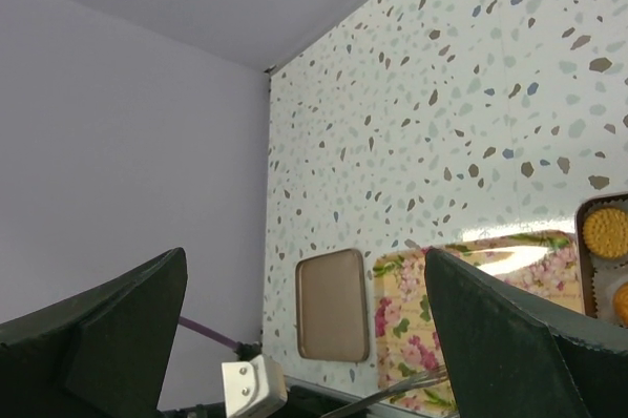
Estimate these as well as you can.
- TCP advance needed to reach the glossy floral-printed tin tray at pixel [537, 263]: 6.6 inches.
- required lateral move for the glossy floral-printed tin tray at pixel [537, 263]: Right.
